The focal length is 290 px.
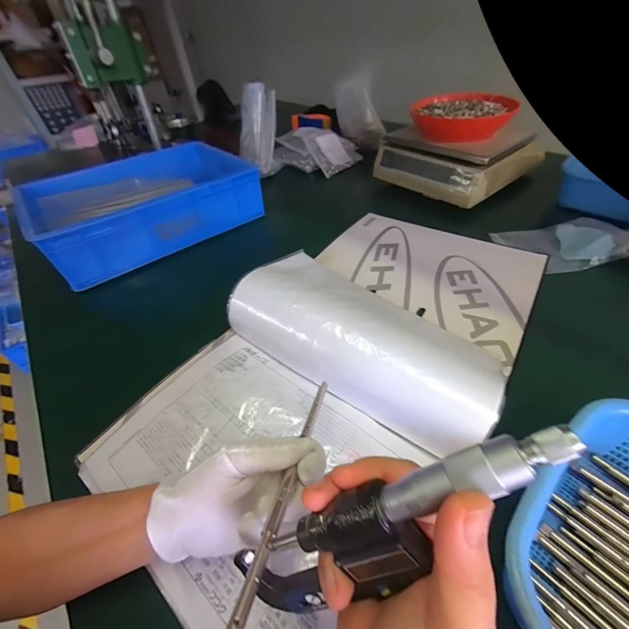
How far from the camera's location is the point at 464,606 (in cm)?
9.9

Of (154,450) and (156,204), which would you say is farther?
(156,204)

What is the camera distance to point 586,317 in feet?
1.515

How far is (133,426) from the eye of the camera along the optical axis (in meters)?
0.316

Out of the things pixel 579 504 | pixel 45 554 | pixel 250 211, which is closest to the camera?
pixel 45 554

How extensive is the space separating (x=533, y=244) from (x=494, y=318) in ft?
0.713

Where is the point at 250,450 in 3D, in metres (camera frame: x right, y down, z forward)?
(-0.045, 0.096, 0.208)

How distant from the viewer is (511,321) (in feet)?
1.292

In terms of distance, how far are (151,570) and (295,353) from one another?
0.219 m

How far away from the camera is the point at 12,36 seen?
1.081 metres

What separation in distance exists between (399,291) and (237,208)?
14.84 inches

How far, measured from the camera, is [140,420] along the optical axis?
319mm

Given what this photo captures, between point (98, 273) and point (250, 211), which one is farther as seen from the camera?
point (250, 211)

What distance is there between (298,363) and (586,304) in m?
0.465

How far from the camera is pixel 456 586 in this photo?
101 millimetres

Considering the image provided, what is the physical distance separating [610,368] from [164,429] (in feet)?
2.157

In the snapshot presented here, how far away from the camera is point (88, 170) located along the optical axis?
22.84 inches

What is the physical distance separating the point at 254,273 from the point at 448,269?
31.6 cm

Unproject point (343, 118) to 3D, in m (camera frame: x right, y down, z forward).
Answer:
(0.082, -0.545, 0.815)

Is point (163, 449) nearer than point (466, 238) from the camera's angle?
Yes

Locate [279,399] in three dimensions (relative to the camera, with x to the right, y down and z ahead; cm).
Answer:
(-4.0, 9.6, 32.9)

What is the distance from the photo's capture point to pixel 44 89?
5.074ft

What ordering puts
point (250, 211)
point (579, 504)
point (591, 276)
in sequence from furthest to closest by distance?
point (250, 211) > point (591, 276) > point (579, 504)
